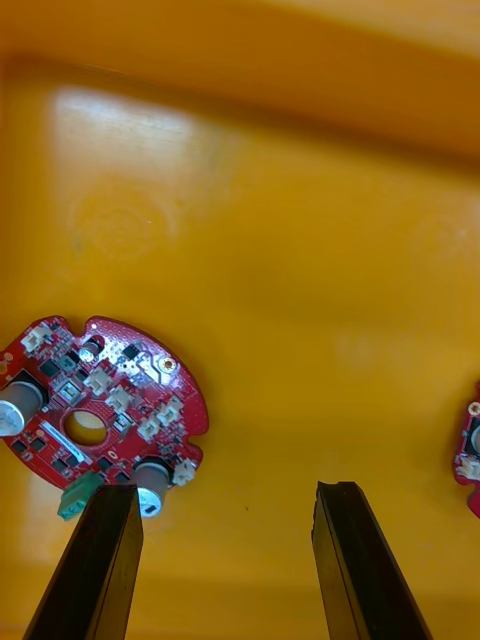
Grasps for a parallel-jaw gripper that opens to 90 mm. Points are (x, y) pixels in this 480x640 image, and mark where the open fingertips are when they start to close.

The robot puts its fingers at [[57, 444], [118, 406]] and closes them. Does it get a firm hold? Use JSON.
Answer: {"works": false, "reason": "misses"}

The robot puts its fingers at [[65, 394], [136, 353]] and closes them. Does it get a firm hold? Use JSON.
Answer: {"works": true}

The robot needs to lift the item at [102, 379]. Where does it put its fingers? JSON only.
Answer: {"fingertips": [[72, 399], [140, 362]]}

